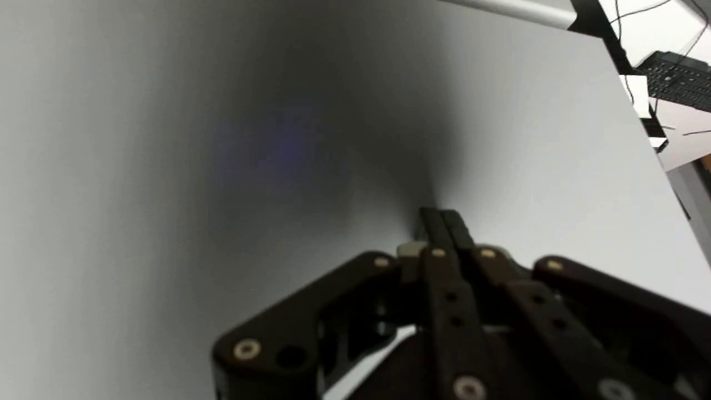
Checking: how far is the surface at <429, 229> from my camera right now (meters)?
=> Roughly 0.154 meters.
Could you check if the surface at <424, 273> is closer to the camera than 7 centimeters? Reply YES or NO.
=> NO.
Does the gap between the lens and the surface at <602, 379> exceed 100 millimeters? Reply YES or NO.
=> NO.
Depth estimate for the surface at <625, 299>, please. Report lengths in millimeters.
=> I'd estimate 103 millimeters.
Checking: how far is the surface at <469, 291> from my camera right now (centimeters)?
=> It's roughly 10.1 centimeters from the lens.
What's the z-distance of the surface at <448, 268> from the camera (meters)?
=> I'd estimate 0.120 meters.
